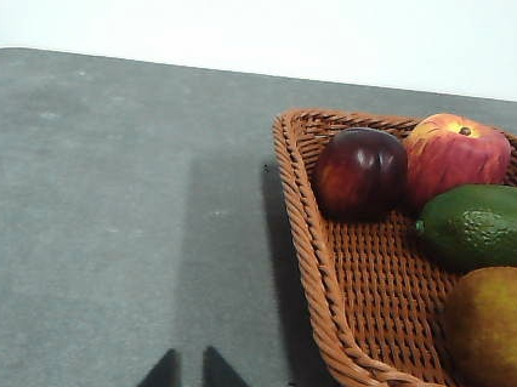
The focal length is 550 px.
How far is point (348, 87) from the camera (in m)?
0.70
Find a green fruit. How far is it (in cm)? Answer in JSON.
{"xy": [487, 223], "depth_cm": 32.4}
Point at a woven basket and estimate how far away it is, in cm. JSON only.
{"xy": [329, 292], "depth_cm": 23.7}
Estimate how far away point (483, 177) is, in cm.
36.0
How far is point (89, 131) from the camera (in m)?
0.51
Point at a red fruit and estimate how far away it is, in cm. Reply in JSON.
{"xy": [453, 153], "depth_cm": 36.2}
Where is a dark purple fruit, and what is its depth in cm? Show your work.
Location: (361, 172)
Edge pixels: (360, 127), (360, 220)
Size in the image = 220 - 127 = 93 px
Physical size ≈ 6.3 cm
Depth = focal length · physical size / size in the image = 550 · 6.3 / 93 = 37.3 cm
